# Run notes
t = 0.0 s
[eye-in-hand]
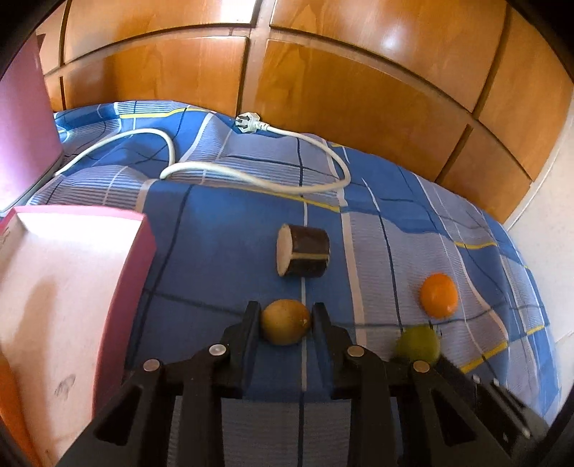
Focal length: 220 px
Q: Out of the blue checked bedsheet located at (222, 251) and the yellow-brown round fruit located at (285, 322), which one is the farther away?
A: the blue checked bedsheet
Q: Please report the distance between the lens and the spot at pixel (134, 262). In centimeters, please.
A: 9.6 cm
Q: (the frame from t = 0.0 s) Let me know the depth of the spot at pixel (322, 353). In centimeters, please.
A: 8.3 cm
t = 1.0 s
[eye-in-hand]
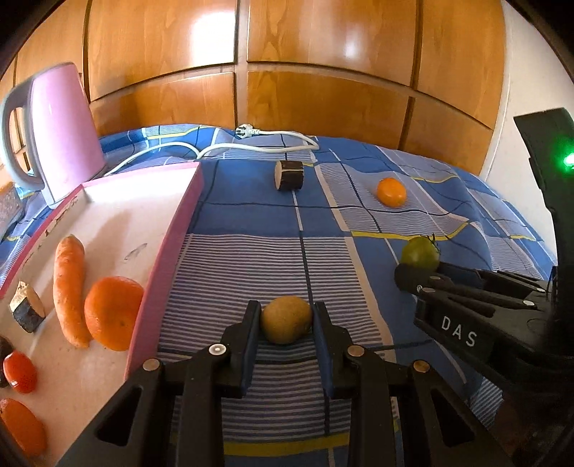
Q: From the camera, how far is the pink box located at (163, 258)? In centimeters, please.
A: 11.7 cm
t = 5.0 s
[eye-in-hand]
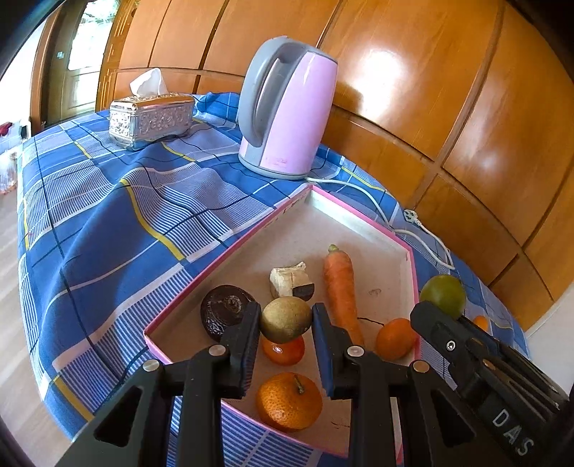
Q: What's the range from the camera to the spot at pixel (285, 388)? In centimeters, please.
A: 10.0 cm
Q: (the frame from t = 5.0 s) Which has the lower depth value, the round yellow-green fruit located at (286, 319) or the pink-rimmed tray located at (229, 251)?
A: the round yellow-green fruit
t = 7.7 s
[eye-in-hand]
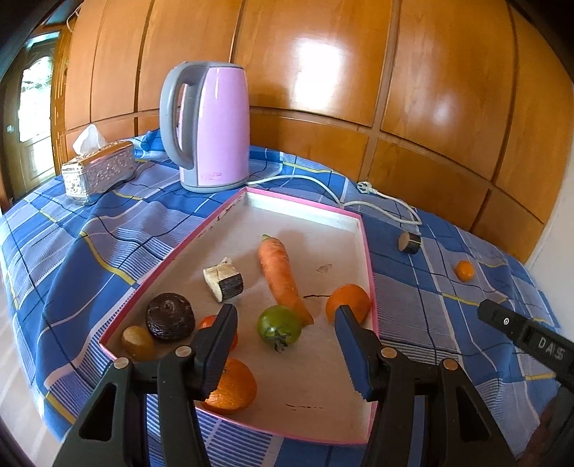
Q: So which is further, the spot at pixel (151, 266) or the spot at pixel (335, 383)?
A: the spot at pixel (151, 266)
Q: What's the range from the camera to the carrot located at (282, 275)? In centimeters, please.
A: 19.6 cm
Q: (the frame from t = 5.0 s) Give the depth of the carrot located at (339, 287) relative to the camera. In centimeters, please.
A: 19.2 cm
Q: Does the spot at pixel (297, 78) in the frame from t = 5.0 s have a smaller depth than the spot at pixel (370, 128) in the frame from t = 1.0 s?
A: yep
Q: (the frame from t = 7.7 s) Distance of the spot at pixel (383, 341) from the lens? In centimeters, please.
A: 17.9 cm
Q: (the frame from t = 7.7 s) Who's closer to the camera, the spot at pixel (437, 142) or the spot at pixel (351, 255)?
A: the spot at pixel (351, 255)
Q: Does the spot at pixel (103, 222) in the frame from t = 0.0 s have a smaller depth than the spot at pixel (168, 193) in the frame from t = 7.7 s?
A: yep
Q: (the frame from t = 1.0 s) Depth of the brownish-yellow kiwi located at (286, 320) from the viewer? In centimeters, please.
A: 10.4 cm
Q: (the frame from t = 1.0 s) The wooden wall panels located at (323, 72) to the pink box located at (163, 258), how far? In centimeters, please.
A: 44.3 cm
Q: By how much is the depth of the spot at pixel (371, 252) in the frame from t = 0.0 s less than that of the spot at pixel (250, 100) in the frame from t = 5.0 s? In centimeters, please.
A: 6.8 cm
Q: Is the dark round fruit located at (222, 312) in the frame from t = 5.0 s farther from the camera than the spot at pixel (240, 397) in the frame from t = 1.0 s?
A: yep
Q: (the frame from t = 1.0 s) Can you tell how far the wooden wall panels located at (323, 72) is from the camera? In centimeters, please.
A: 32.8 cm
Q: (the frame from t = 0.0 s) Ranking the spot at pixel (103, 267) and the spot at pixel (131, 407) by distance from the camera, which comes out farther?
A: the spot at pixel (103, 267)
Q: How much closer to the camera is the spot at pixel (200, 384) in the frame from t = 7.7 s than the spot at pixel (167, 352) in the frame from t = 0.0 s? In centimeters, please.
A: 3.5 cm
